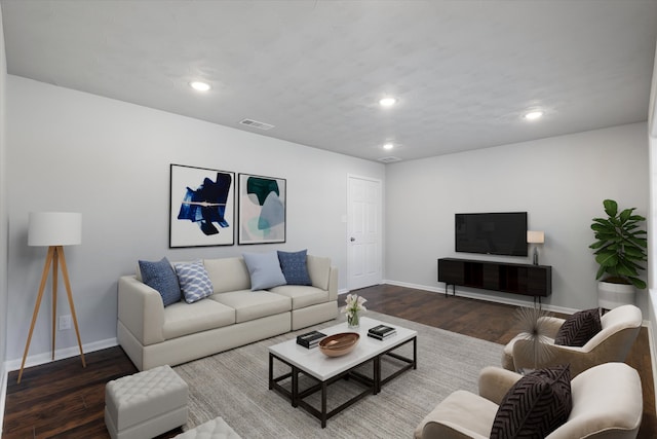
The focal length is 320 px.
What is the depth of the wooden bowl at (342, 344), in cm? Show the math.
Opposite edges: (319, 347), (360, 337)
Physical span ≈ 31.4 cm
Span in the image = sqrt((360 - 319)^2 + (347 - 337)^2) = 42 px
Distance from the camera = focal length * physical span / span in the image = 320 * 31.4 / 42 = 239.2 cm
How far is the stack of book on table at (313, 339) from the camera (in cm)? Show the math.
Opposite edges: (297, 344), (326, 334)
Physical span ≈ 23.8 cm
Span in the image = sqrt((326 - 297)^2 + (344 - 334)^2) = 31 px
Distance from the camera = focal length * physical span / span in the image = 320 * 23.8 / 31 = 245.7 cm
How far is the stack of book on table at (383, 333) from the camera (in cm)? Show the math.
Opposite edges: (369, 336), (393, 326)
Physical span ≈ 22.0 cm
Span in the image = sqrt((393 - 369)^2 + (336 - 326)^2) = 26 px
Distance from the camera = focal length * physical span / span in the image = 320 * 22.0 / 26 = 270.8 cm
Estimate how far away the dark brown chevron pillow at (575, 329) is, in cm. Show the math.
Opposite edges: (557, 344), (598, 308)
Physical span ≈ 35.4 cm
Span in the image = sqrt((598 - 557)^2 + (344 - 308)^2) = 55 px
Distance from the camera = focal length * physical span / span in the image = 320 * 35.4 / 55 = 206.0 cm
